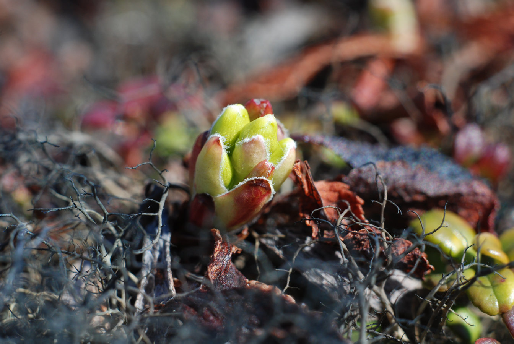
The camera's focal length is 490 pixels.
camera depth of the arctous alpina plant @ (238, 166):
0.050 m.
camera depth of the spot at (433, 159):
0.063 m.
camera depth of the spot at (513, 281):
0.050 m.
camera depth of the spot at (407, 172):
0.059 m.
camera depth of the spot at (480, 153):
0.068 m.
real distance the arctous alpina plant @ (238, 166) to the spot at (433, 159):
0.028 m.
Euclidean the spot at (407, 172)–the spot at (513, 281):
0.016 m.
